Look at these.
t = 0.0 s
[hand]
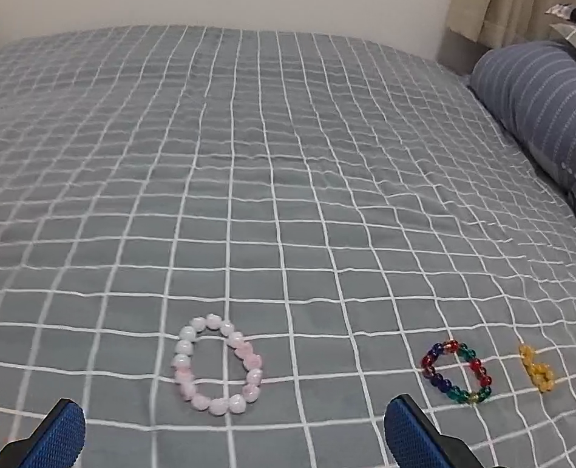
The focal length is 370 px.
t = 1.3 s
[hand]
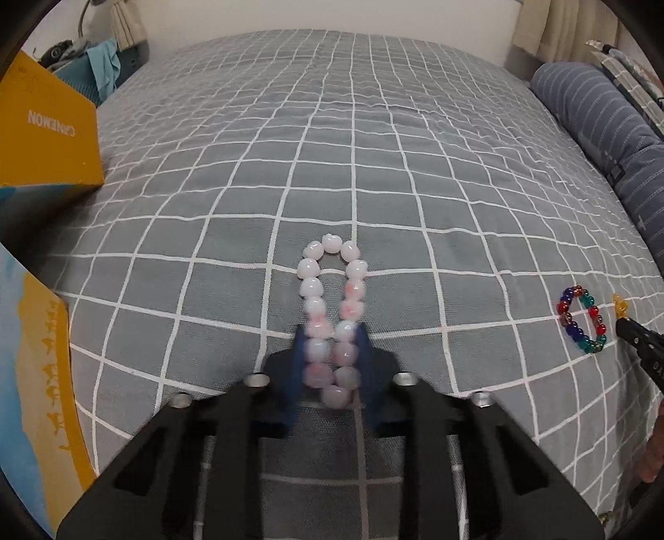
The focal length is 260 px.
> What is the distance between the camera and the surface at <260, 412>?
The depth at the surface at <260, 412> is 2.6 in.
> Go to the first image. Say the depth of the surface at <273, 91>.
The camera is separated from the surface at <273, 91> by 27.7 in.
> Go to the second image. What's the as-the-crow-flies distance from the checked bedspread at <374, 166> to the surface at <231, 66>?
Straight-line distance, the checked bedspread at <374, 166> to the surface at <231, 66>: 22.8 in.
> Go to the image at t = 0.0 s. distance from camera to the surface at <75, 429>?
The distance from the camera to the surface at <75, 429> is 3.4 in.
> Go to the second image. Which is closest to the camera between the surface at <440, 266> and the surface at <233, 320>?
Looking at the surface at <440, 266> and the surface at <233, 320>, the camera sits closer to the surface at <233, 320>.
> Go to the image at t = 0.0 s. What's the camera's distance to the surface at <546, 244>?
The estimated depth of the surface at <546, 244> from the camera is 19.3 in.
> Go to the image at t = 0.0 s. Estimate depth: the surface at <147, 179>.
The photo places the surface at <147, 179> at a depth of 16.6 in.
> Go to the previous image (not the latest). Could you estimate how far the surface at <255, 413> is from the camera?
The camera is separated from the surface at <255, 413> by 8.8 in.
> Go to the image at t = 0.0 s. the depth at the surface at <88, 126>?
The photo places the surface at <88, 126> at a depth of 20.7 in.
